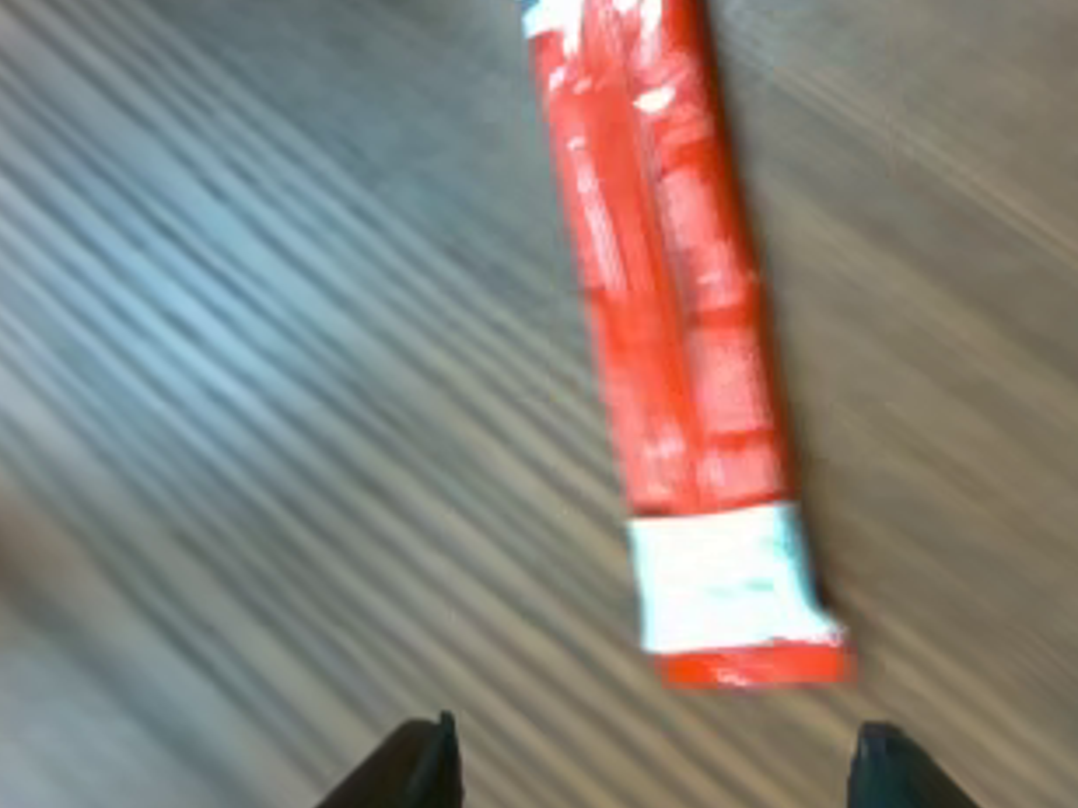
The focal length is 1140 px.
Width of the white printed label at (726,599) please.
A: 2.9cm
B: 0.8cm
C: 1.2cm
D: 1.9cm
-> A
